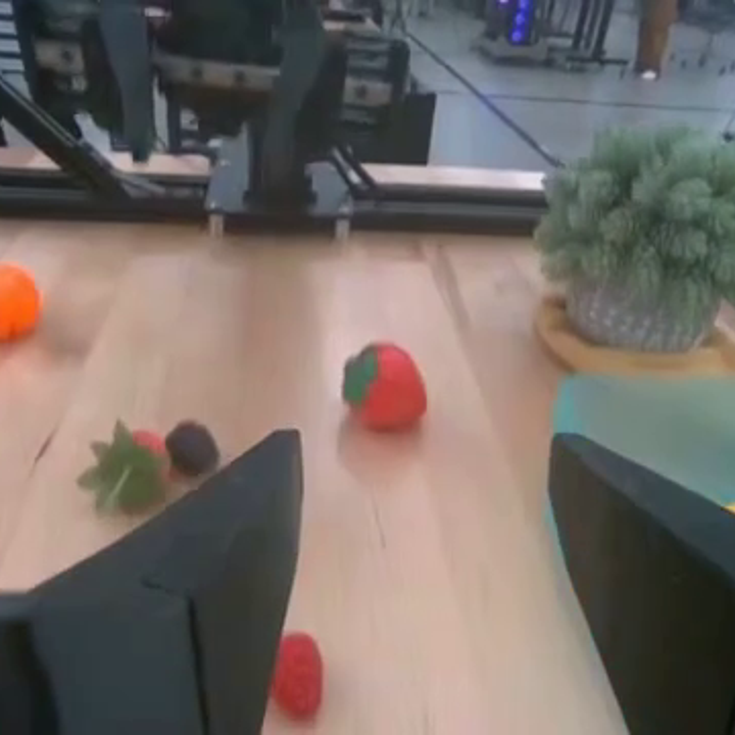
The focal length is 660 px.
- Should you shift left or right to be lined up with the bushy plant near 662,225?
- It's right for the bushy plant near 662,225.
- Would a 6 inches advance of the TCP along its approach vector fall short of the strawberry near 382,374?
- Yes
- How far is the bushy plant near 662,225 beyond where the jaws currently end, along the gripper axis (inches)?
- 10.8 inches forward.
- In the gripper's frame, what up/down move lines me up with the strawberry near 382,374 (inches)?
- You'd move 2.8 inches down.
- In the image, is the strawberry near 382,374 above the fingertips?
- Yes.
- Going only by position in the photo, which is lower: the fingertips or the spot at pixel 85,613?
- In the photo, the spot at pixel 85,613 appears lower than the fingertips.
